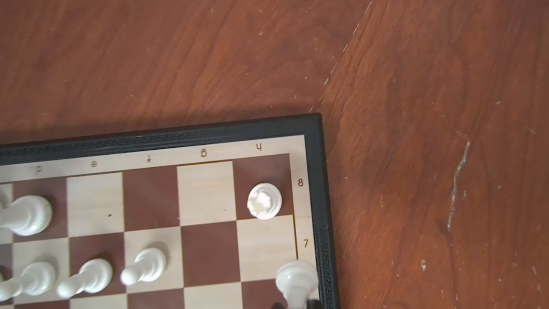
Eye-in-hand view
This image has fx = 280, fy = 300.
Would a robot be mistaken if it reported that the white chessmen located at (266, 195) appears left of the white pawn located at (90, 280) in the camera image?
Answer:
yes
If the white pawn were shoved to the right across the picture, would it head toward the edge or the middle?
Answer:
the middle
